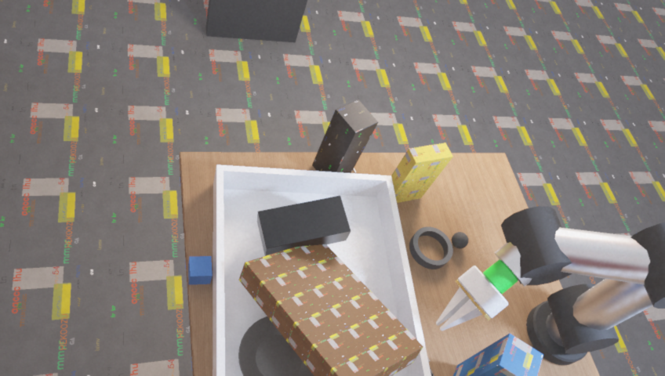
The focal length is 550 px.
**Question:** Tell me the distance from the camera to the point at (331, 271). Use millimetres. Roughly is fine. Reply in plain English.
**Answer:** The camera is 1101 mm from the point at (331, 271).

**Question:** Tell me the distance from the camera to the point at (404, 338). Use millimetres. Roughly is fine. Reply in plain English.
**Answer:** The camera is 1019 mm from the point at (404, 338).

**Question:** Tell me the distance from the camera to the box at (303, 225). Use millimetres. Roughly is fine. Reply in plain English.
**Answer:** The camera is 1116 mm from the box at (303, 225).

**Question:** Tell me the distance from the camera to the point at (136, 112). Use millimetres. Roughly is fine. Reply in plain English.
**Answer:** The camera is 2280 mm from the point at (136, 112).

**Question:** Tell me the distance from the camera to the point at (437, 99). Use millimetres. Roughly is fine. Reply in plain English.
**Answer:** The camera is 2827 mm from the point at (437, 99).

